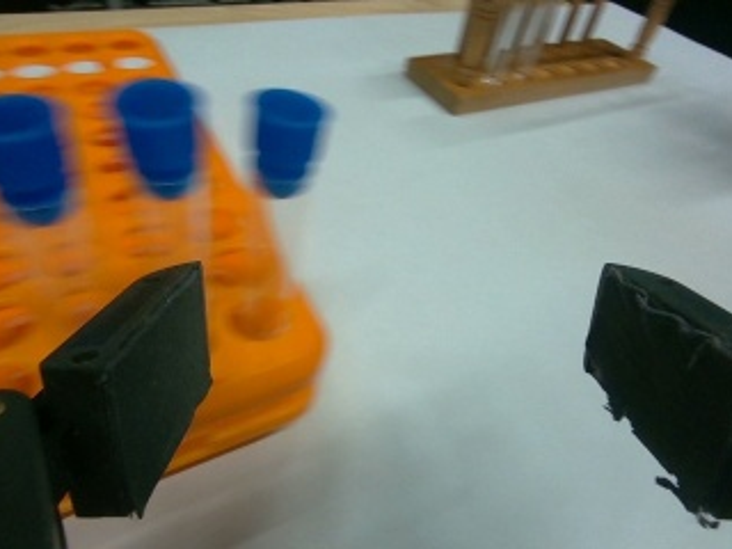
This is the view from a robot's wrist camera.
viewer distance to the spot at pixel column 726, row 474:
7 cm
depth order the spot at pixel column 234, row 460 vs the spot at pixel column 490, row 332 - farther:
the spot at pixel column 490, row 332
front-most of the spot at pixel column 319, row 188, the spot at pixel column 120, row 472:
the spot at pixel column 120, row 472
